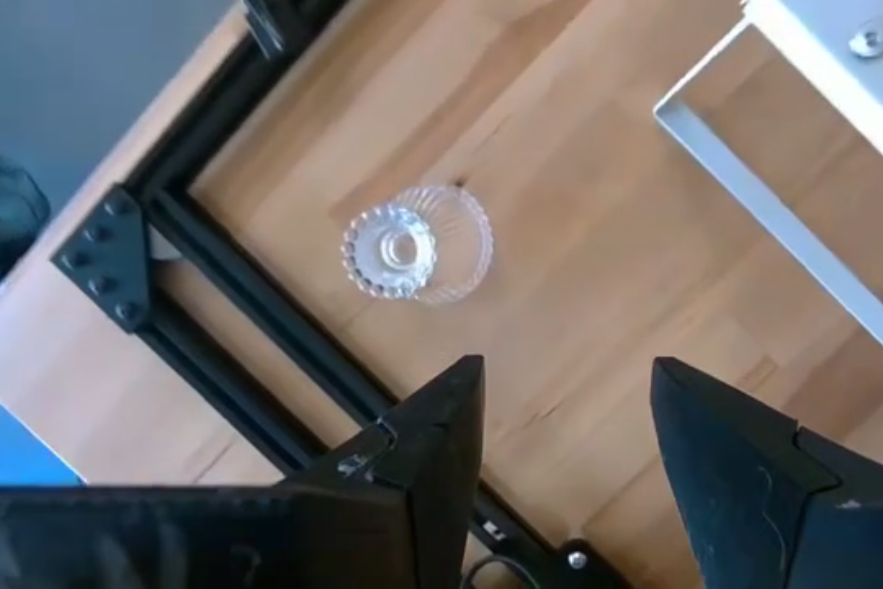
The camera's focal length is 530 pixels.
Give the horizontal offset in the image from the fingertips to the black frame rail seen at x=102, y=259. In millimetres, please. A rough figure will do. Say it as you would aloud.
left by two hundred forty-five millimetres
Quick check: fingertips to the black frame rail seen at x=102, y=259, along the approach axis, how far? In millimetres, please. A rough figure will do. Say it as you would aloud.
one hundred eighty-five millimetres
